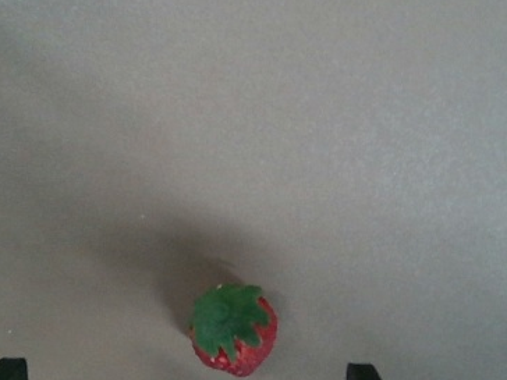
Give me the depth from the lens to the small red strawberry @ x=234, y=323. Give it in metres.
0.179 m.

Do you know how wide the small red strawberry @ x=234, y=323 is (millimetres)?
29 mm.

